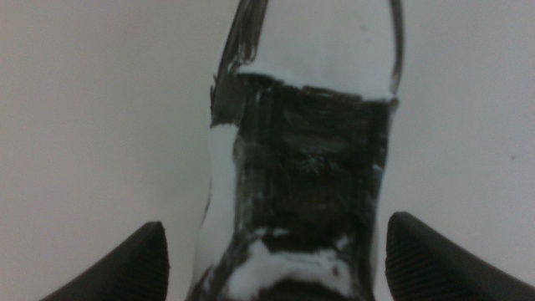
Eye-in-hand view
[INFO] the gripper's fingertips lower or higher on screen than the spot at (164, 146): Lower.
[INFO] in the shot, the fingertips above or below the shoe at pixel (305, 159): Below.
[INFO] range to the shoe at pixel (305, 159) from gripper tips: 4cm.
